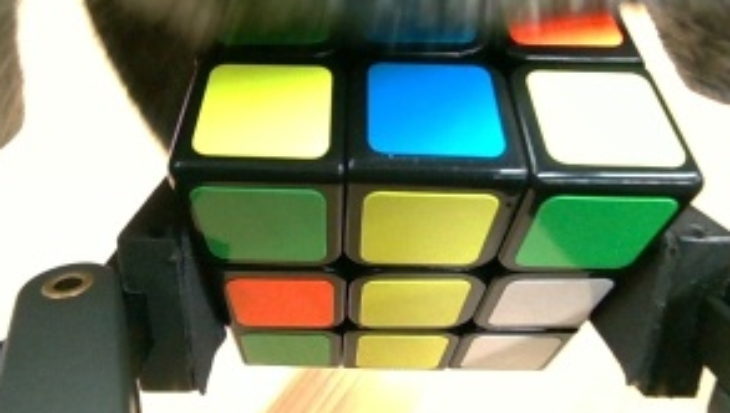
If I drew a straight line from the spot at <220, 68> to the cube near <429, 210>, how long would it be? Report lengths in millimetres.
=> About 34 millimetres apart.
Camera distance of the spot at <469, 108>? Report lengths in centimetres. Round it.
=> About 7 centimetres.
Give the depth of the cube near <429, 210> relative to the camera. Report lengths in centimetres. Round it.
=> Around 7 centimetres.
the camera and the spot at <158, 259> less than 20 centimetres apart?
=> Yes.
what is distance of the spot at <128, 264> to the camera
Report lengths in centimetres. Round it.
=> It's 7 centimetres away.
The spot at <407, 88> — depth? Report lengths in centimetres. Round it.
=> The depth is 7 centimetres.
